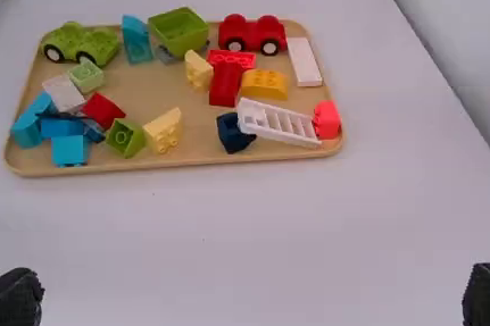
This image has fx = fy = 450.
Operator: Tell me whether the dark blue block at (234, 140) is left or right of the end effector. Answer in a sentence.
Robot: Relative to my fingers, the dark blue block at (234, 140) is on my left.
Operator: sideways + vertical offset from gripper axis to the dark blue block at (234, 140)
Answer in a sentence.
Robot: To center the dark blue block at (234, 140) on the tool axis, the gripper moves 22 mm to the left and 151 mm down.
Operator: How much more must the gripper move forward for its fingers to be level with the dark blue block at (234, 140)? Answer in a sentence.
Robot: The fingertips would draw even with the dark blue block at (234, 140) after a forward move of 361 mm.
